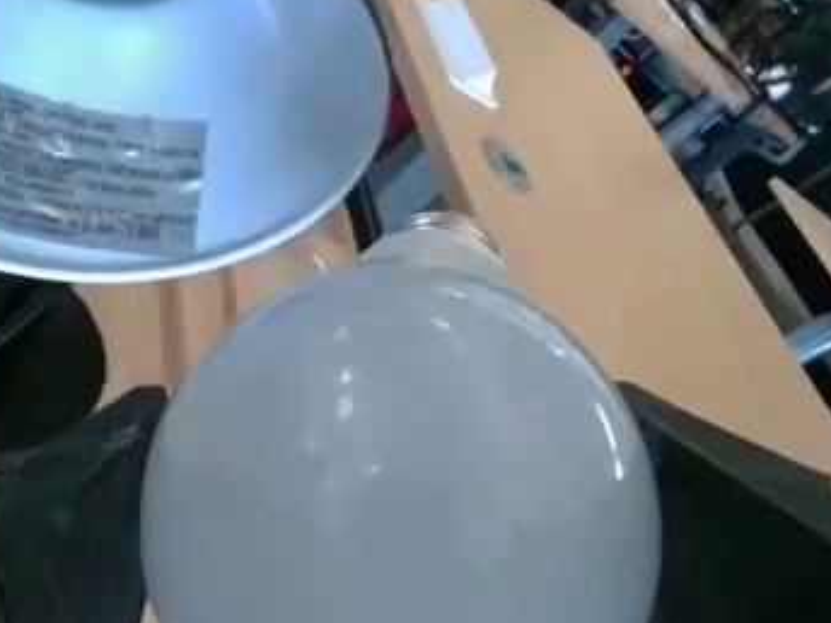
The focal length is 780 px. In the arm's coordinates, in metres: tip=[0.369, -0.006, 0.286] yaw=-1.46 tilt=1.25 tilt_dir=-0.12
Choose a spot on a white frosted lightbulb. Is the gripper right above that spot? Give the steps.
White frosted lightbulb: pixel (385, 503)
Going straight down, the gripper lands at: (388, 424)
Gap right in the picture ≈ -0.013 m
Gap up in the picture ≈ -0.023 m
Picture right, in the arm's axes = (cos(yaw), sin(yaw)) = (cos(-1.46), sin(-1.46)) = (0.111, -0.994)
Picture up, in the arm's axes = (-sin(yaw), cos(yaw)) = (0.994, 0.111)
Move = gap right * picture right + gap up * picture up = -0.013 * (0.111, -0.994) + (-0.023) * (0.994, 0.111) = (-0.024, 0.010) m
New position = tip + move = (0.369, -0.006) + (-0.024, 0.010) = (0.345, 0.004) m
Distance to move = sqrt((-0.024)^2 + 0.010^2) = 0.026 m
Lined up (within 0.02 m)? 0.026 >= 0.02, so no
